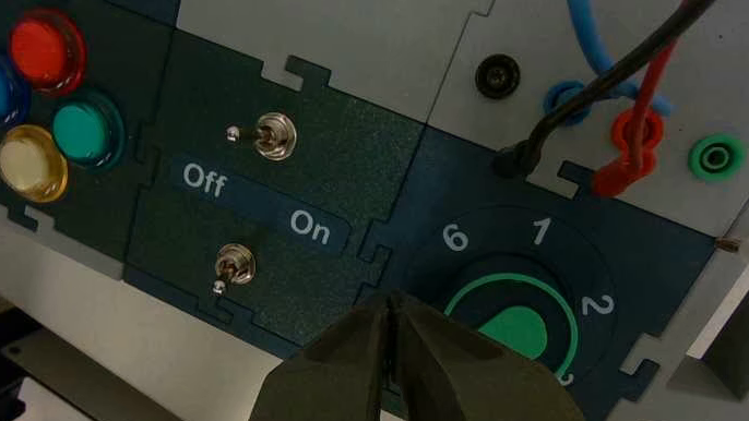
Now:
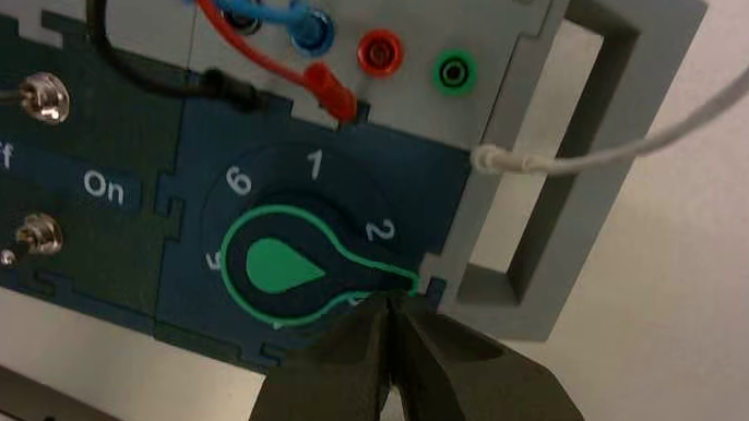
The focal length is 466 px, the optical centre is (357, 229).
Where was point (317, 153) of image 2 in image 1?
[545, 220]
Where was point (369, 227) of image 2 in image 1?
[586, 300]
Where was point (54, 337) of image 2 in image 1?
[170, 353]
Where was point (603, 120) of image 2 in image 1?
out of view
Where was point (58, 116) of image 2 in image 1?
[283, 155]
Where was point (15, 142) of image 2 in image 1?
[231, 174]
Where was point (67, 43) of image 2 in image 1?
[306, 87]
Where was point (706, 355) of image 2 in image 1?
out of view
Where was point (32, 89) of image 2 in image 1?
[267, 129]
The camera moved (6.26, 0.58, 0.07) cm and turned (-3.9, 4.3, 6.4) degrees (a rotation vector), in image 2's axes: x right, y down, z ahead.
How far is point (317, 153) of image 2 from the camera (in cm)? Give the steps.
In image 1: (545, 220)
Lens distortion: small
Without the rotation = (545, 220) rotated by (3.9, -4.3, -6.4) degrees = (502, 170)
Parallax in x = 502 − 317 = 185 px
Pixels from centre = 502 − 357 = 145 px
Depth = (focal length × move right − pixels from centre × move ahead) ÷ parallax = (466 × 6.26 − 145 × 0.07) ÷ 185 = (2917.16 − 10.15) ÷ 185 = 2907.01 ÷ 185 = 15.7 cm
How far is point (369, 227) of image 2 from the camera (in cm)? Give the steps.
In image 1: (586, 300)
Lens distortion: small
Without the rotation = (586, 300) rotated by (3.9, -4.3, -6.4) degrees = (547, 243)
Parallax in x = 547 − 369 = 178 px
Pixels from centre = 547 − 357 = 190 px
Depth = (focal length × move right − pixels from centre × move ahead) ÷ parallax = (466 × 6.26 − 190 × 0.07) ÷ 178 = (2917.16 − 13.3) ÷ 178 = 2903.86 ÷ 178 = 16.3 cm
